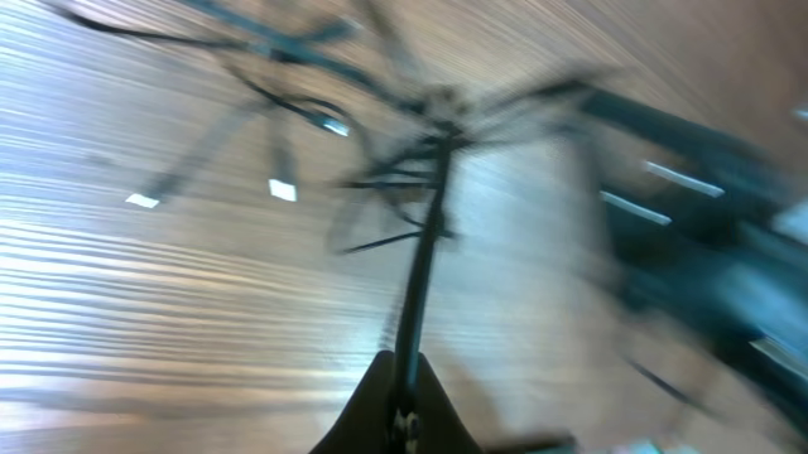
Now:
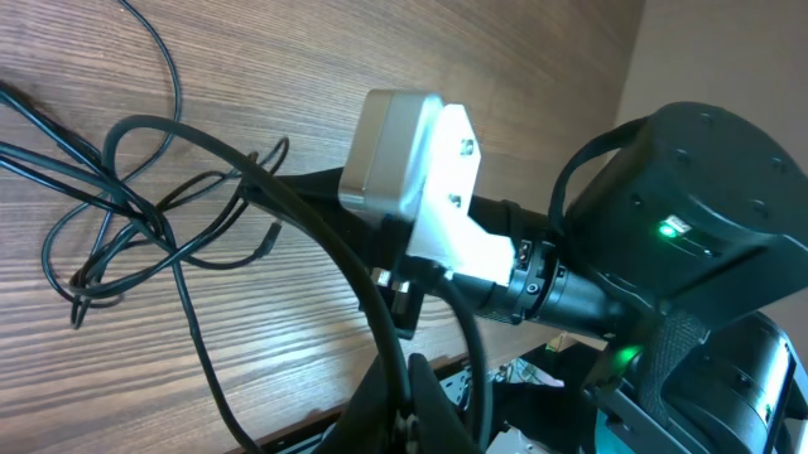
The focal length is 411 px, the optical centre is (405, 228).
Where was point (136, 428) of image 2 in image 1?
[258, 422]
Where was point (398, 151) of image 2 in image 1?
moved
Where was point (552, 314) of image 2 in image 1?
moved
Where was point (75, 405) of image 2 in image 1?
[219, 388]
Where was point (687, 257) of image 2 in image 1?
moved
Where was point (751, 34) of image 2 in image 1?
out of view
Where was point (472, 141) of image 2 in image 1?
moved
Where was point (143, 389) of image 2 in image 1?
[273, 388]
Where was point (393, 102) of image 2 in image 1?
moved
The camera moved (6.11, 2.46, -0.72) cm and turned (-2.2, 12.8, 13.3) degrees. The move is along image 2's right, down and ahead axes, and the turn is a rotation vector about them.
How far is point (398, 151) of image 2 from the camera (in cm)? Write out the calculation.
In image 1: it moved, so can't triangulate
Depth by eye ≈ 12.2 cm
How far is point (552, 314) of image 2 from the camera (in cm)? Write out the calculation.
In image 1: it moved, so can't triangulate
Depth by eye ≈ 19.7 cm
